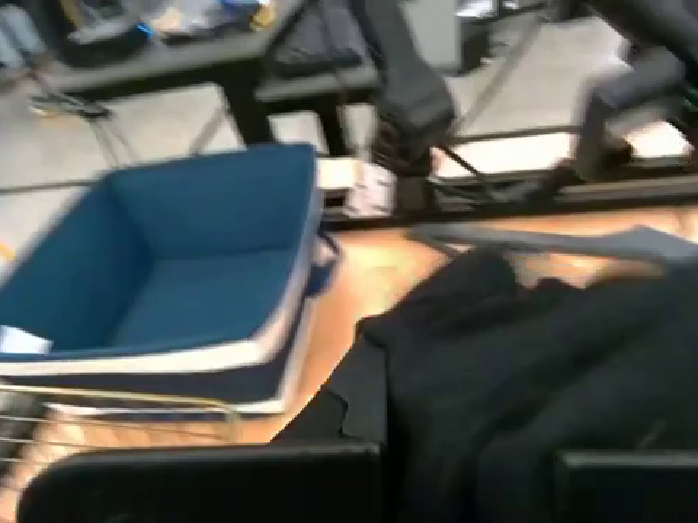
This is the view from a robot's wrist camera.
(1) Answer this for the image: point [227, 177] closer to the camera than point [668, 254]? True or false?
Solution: False
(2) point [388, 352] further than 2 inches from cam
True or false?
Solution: True
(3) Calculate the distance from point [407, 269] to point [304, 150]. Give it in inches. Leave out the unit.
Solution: 6.7
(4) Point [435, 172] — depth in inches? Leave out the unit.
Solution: 21.8
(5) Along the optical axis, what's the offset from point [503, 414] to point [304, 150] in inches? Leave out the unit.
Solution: 17.0
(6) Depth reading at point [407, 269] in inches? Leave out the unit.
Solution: 20.4
